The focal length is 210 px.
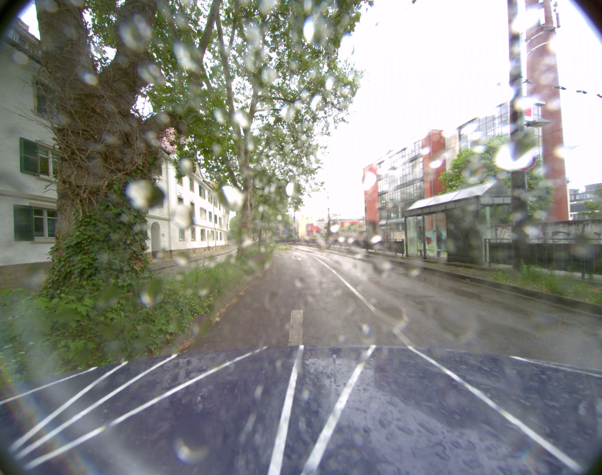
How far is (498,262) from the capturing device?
7.03 m

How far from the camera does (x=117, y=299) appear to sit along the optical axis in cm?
293

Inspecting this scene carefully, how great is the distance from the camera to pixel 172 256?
65.8ft

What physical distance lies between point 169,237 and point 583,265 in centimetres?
2444

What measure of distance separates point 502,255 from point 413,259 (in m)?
4.40

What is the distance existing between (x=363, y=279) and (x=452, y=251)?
13.5 feet

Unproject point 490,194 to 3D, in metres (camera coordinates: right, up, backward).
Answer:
(6.80, 1.63, -7.62)

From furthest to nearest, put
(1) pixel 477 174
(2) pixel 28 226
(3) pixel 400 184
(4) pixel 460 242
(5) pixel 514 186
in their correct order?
(3) pixel 400 184
(1) pixel 477 174
(5) pixel 514 186
(2) pixel 28 226
(4) pixel 460 242

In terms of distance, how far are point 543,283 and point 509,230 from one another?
13.4 meters

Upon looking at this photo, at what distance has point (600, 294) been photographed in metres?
4.64

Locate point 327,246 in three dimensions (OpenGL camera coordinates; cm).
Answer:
(346, -91, -2923)

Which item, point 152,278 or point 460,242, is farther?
point 460,242

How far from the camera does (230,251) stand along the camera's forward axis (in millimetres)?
34385

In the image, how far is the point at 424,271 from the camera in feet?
29.2

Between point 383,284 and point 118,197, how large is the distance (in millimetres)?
7174

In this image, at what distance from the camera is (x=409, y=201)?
3727cm

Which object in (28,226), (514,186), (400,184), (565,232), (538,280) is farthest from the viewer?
(400,184)

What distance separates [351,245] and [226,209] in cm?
3792

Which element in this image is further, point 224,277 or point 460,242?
point 460,242

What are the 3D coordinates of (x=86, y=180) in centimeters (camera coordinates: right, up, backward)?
(-292, 80, -286)

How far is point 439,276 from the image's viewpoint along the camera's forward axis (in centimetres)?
799

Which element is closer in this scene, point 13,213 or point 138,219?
point 138,219

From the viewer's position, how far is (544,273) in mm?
5911
